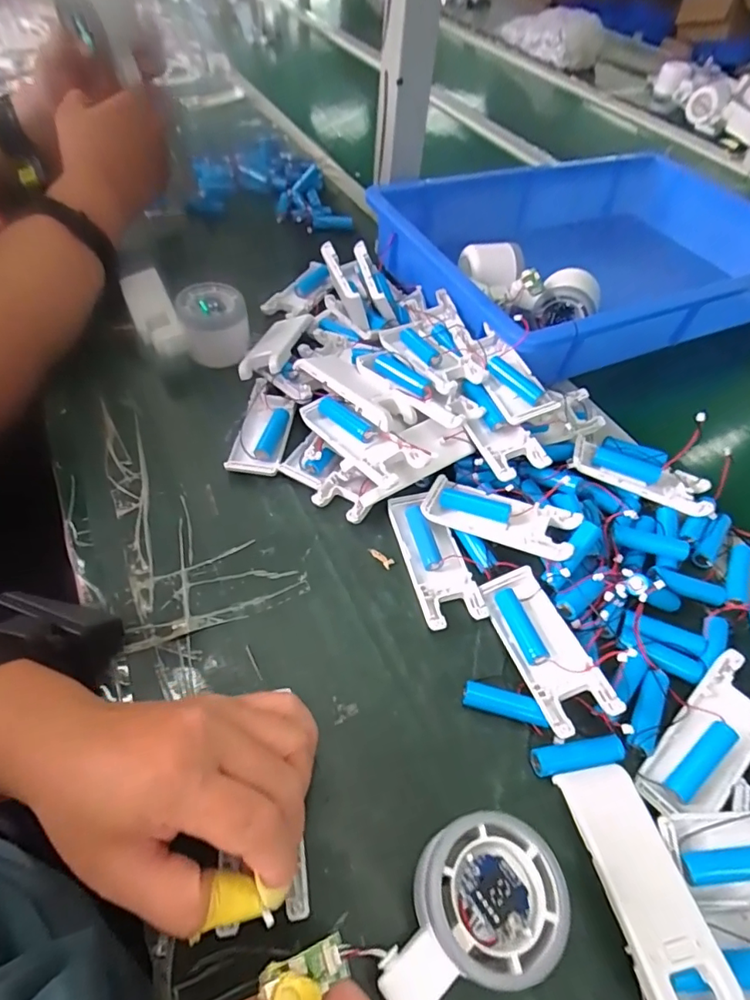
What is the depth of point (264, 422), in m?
0.418
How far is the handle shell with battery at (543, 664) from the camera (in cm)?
31.8
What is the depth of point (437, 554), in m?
0.357
